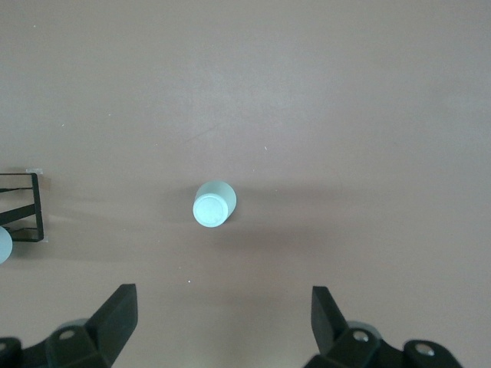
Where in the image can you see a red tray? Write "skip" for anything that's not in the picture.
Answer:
skip
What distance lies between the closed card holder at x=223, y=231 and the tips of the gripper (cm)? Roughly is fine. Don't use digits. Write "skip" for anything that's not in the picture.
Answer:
skip
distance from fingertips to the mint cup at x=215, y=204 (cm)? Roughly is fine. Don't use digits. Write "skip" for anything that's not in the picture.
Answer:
thirty-one centimetres
